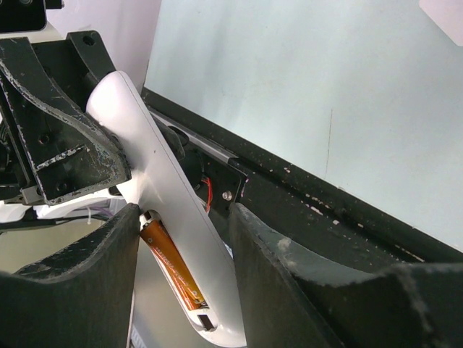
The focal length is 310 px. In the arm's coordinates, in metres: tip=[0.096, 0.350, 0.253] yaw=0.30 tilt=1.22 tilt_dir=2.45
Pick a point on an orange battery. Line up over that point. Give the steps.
Orange battery: at (171, 264)
Spot straight below the gripper: (399, 196)
Offset right in the image: about 0.003 m
Offset up in the image: about -0.024 m
Image right, in the arm's axes = (cos(yaw), sin(yaw)) = (cos(0.30), sin(0.30)) = (0.955, 0.296)
Image up, in the arm's axes = (-sin(yaw), cos(yaw)) = (-0.296, 0.955)
Move = offset right * image right + offset up * image up = 0.003 * (0.955, 0.296) + (-0.024) * (-0.296, 0.955) = (0.010, -0.022) m
Target = tip + move = (0.096, 0.350) + (0.010, -0.022) = (0.106, 0.328) m
Length of the move = sqrt(0.010^2 + (-0.022)^2) = 0.024 m
Already lined up (within 0.02 m)? 0.024 >= 0.02, so no
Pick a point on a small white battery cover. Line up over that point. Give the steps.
Small white battery cover: at (459, 17)
Spot straight below the gripper: (399, 196)
Offset right in the image: about 0.044 m
Offset up in the image: about 0.143 m
Image right, in the arm's axes = (cos(yaw), sin(yaw)) = (cos(0.30), sin(0.30)) = (0.955, 0.296)
Image up, in the arm's axes = (-sin(yaw), cos(yaw)) = (-0.296, 0.955)
Move = offset right * image right + offset up * image up = 0.044 * (0.955, 0.296) + 0.143 * (-0.296, 0.955) = (0.000, 0.150) m
Target = tip + move = (0.096, 0.350) + (0.000, 0.150) = (0.096, 0.500) m
Length of the move = sqrt(0.000^2 + 0.150^2) = 0.150 m
Already lined up (within 0.02 m)? 0.150 >= 0.02, so no
